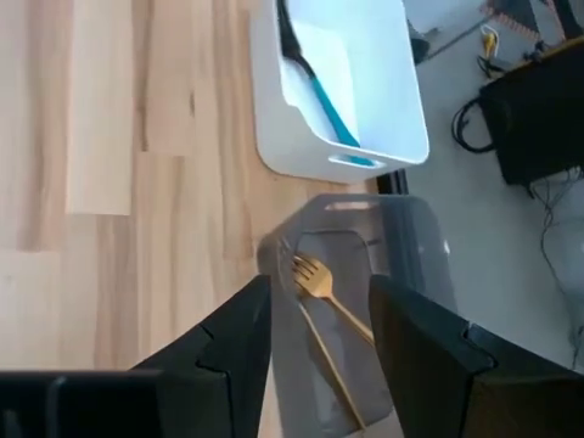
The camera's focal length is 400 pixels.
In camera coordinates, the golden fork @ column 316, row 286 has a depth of 30 cm.
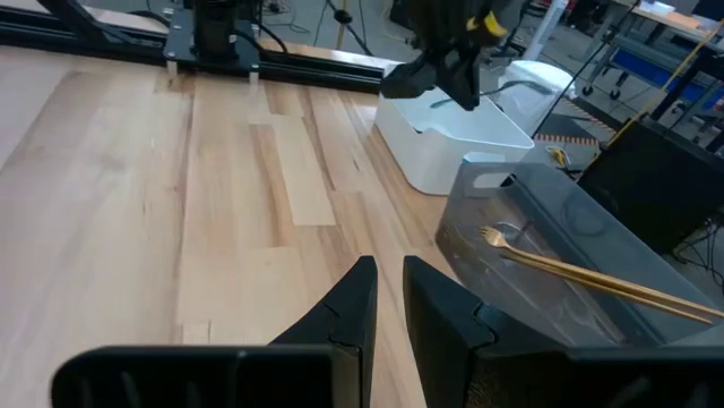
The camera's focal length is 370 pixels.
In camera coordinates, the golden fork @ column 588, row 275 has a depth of 31 cm.
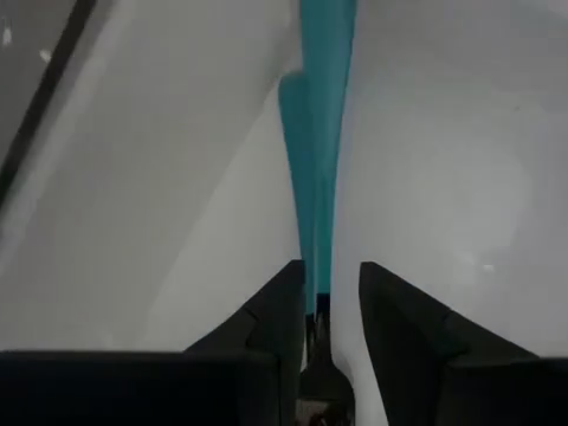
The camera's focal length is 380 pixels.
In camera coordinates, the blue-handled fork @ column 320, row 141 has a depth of 14 cm.
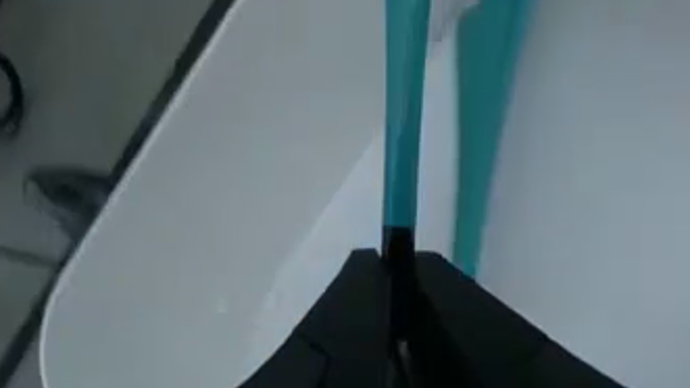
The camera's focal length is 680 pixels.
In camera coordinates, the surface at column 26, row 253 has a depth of 161 cm.
